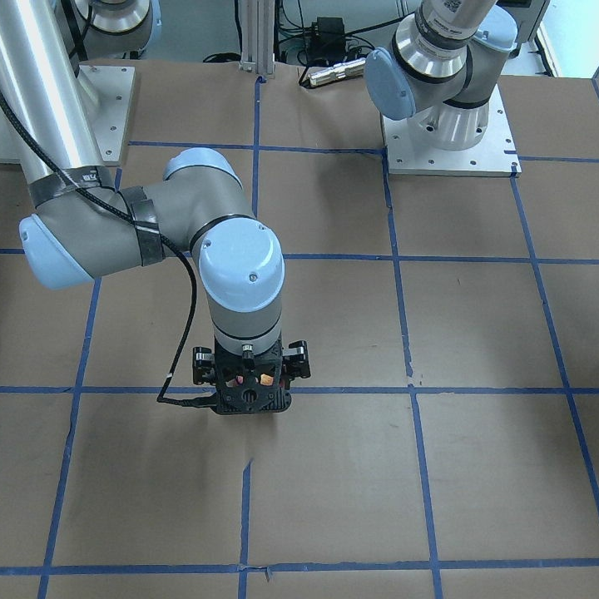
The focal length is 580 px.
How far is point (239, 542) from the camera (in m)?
0.75
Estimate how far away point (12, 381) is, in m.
0.84
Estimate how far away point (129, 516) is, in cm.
76.0
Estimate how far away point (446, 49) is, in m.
0.83
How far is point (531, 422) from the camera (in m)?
0.85
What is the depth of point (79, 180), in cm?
54.7
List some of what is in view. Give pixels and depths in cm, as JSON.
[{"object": "aluminium frame post", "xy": [255, 17], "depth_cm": 109.0}]
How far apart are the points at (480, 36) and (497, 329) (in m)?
0.46
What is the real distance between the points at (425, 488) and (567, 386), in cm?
27.8
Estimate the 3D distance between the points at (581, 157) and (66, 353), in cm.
99.5
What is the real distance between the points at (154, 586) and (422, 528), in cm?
35.0
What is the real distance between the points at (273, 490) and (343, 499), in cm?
9.5
